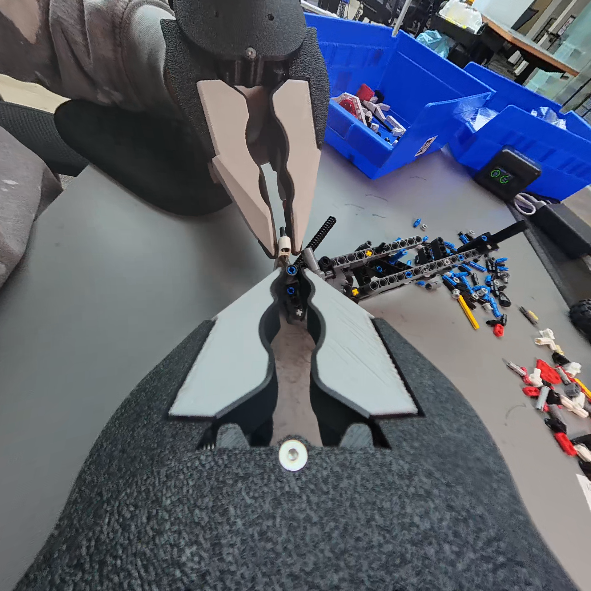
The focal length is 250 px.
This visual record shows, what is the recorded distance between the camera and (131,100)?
9.26 inches

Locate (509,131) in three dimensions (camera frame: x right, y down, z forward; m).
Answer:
(0.365, -0.279, 0.422)

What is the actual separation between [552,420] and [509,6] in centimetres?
481.2

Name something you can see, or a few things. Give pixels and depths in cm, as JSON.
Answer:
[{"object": "beige bushing", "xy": [283, 247], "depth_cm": 14.8}]

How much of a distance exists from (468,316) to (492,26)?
3.528m

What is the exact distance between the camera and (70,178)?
0.324m

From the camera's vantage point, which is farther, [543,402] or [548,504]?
[543,402]

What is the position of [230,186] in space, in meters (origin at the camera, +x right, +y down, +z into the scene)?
(-0.038, -0.064, 0.144)

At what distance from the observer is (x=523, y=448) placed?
203 millimetres

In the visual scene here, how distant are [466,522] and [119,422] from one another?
7.6cm

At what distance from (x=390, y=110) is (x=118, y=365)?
64.2cm

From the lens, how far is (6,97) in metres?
1.138

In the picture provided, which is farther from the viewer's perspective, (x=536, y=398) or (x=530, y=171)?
(x=530, y=171)

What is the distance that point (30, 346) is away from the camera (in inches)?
5.74

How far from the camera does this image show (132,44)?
189mm

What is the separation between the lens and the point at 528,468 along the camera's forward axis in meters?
0.196

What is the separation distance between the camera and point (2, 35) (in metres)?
0.195

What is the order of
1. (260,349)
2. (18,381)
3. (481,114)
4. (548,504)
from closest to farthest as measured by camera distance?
(260,349), (18,381), (548,504), (481,114)
